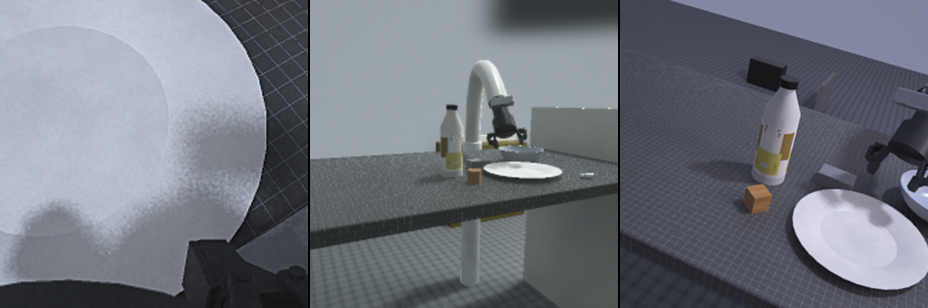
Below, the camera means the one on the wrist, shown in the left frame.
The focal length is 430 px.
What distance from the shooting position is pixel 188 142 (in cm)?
19.7

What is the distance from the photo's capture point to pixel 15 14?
0.231 meters

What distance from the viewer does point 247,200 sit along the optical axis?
0.584ft

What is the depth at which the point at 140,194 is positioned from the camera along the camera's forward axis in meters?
0.189

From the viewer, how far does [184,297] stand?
175 millimetres

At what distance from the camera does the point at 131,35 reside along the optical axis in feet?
0.743

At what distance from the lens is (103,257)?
17.2 centimetres

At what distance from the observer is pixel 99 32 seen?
23.0 cm
